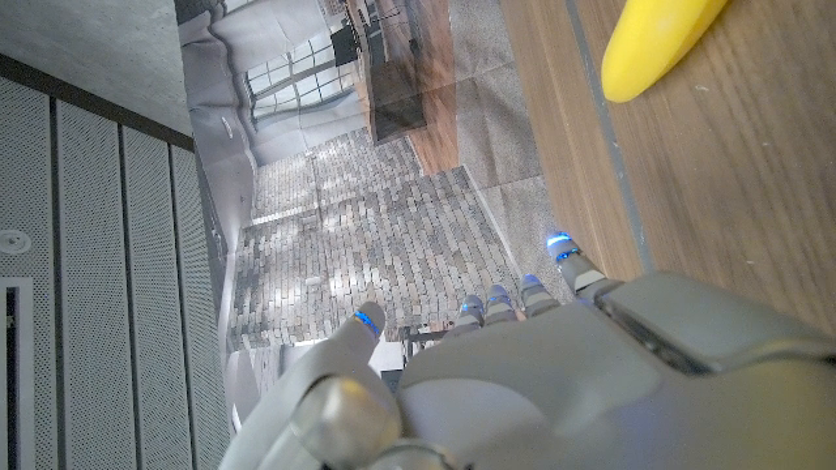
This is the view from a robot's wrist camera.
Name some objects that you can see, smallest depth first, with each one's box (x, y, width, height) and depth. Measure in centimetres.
- yellow banana: [602, 0, 126, 103]; 13.1 cm
- window: [247, 34, 108, 87]; 69.2 cm

